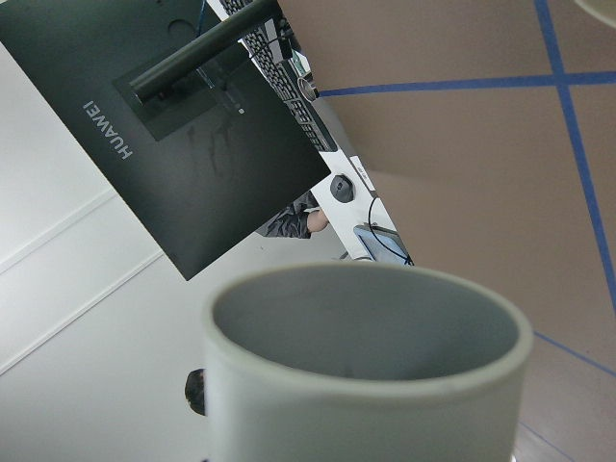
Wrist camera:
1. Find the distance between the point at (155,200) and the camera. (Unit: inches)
It's roughly 28.0in from the lens.
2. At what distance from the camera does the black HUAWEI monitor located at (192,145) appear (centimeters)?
Roughly 73.5cm.
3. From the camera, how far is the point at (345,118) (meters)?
Maybe 0.693m.
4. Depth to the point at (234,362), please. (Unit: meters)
0.091m.
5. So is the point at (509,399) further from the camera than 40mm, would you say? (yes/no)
Yes
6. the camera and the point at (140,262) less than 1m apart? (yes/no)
No
